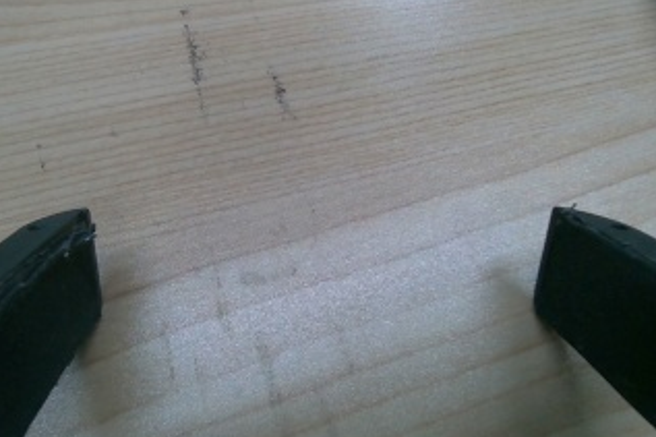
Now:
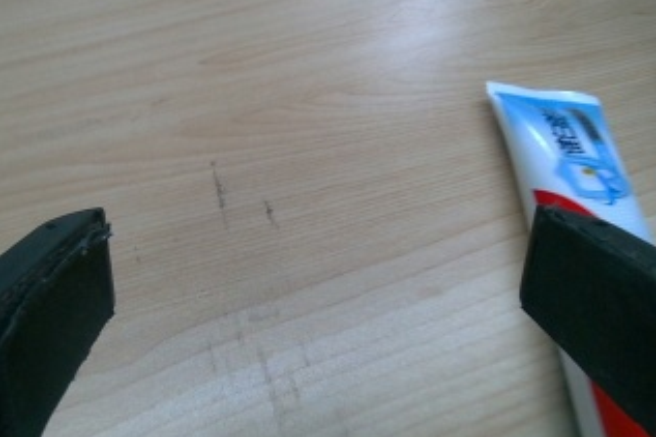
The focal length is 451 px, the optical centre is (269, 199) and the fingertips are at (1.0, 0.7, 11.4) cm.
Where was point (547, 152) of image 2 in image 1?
out of view
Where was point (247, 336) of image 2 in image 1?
[236, 312]
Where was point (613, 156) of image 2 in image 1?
out of view
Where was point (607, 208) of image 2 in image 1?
out of view
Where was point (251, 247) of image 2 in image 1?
[247, 150]
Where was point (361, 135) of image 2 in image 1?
out of view
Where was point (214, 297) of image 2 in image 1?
[177, 236]
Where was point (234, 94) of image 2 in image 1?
out of view
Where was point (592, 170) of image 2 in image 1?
out of view
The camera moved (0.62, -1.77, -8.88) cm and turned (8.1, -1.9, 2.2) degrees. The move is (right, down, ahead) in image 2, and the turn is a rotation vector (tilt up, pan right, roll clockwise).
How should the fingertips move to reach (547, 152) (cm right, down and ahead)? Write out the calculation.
In image 1: out of view, so can't triangulate
Estimated depth ≈ 19.5 cm
Right of the camera = (x - centre x) × depth / focal length = (547 - 269) × 19.5 / 451 = 12.0 cm
Down from the camera = (y - centre y) × depth / focal length = (152 - 199) × 19.5 / 451 = -2.0 cm
From the fingertips = (right, down, depth) - fingertips = (12.0, -2.0, 19.5) - (1.0, 0.7, 11.4) = (11.0, -2.7, 8.1) cm
Between the fingers? no
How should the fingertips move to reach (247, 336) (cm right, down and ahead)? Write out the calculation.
In image 1: (236, 312)
Lens distortion: small
Without the rotation = (236, 312) rotated by (-8.1, 1.9, -2.2) degrees = (256, 383)
Parallax in y = 383 - 336 = 47 px
Pixels from centre = 383 - 199 = 184 px
Depth = (focal length × move down - pixels from centre × move ahead) / parallax = (451 × (-1.77) - 184 × (-8.88)) / 47 = (-798.27 - (-1633.92)) / 47 = 835.65 / 47 = 17.8 cm
Right of the camera = (x - centre x) × depth / focal length = (247 - 269) × 17.8 / 451 = -0.9 cm
Down from the camera = (y - centre y) × depth / focal length = (336 - 199) × 17.8 / 451 = 5.4 cm
From the fingertips = (right, down, depth) - fingertips = (-0.9, 5.4, 17.8) - (1.0, 0.7, 11.4) = (-1.9, 4.7, 6.4) cm
Between the fingers? no
